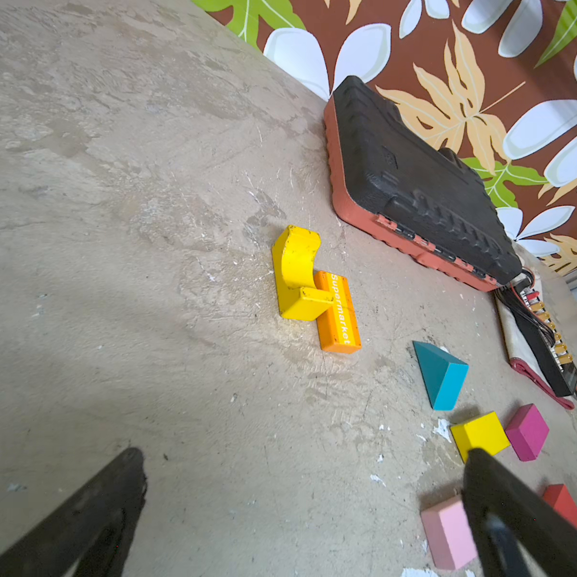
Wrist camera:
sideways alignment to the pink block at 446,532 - 4 inches to the right.
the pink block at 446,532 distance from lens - 8 inches.
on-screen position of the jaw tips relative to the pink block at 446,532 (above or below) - Above.
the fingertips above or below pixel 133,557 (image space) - Above.
